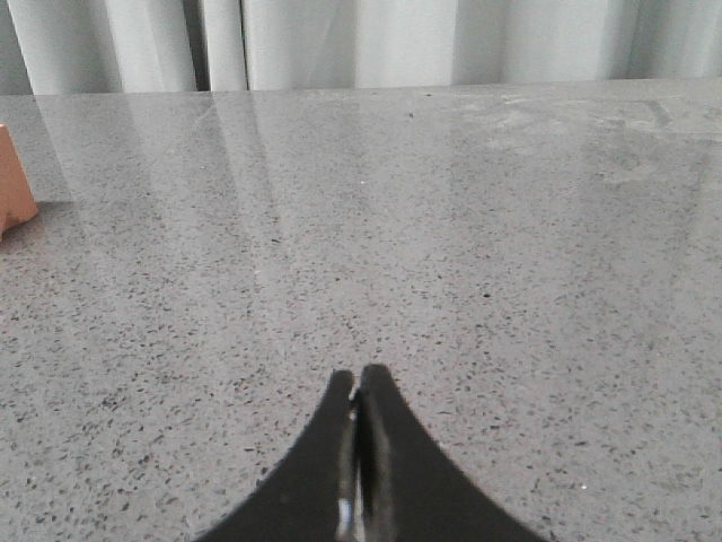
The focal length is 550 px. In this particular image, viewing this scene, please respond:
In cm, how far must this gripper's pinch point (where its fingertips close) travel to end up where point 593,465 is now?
10.4

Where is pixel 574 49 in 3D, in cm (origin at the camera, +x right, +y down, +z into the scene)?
(23.5, -22.5, 60.5)

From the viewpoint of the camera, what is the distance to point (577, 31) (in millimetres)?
596

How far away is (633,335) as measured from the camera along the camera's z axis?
237 millimetres

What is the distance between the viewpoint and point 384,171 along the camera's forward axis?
411mm

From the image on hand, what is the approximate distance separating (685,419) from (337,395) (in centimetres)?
15.6

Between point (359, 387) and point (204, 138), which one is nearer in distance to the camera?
point (359, 387)

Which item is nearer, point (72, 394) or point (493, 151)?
point (72, 394)

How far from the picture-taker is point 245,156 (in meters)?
0.449

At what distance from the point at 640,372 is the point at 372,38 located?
1.624ft

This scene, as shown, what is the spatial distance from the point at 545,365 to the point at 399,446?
158 millimetres

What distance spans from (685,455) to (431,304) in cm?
11.5

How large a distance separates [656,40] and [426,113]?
0.286m

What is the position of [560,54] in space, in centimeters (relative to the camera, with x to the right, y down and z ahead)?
(22.1, -22.1, 60.9)

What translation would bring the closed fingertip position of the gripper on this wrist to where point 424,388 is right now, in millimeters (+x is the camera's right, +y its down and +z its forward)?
(23, 18, 98)

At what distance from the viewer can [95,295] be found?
28.0cm

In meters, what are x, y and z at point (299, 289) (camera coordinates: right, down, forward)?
(-0.029, 0.016, 0.277)

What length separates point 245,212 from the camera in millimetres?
356

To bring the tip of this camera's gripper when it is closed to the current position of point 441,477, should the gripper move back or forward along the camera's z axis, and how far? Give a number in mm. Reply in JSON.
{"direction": "back", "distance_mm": 42}

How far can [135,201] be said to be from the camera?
37.9 cm

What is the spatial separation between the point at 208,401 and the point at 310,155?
271 mm

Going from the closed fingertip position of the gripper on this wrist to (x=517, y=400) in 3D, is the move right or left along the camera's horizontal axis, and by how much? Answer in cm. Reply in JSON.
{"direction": "right", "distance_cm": 5.6}

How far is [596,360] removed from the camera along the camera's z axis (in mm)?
224

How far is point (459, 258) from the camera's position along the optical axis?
297 millimetres

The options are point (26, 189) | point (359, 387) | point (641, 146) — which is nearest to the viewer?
point (359, 387)

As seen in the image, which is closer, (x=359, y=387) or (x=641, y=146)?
(x=359, y=387)

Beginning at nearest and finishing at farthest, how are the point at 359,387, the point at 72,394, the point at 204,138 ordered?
the point at 359,387
the point at 72,394
the point at 204,138
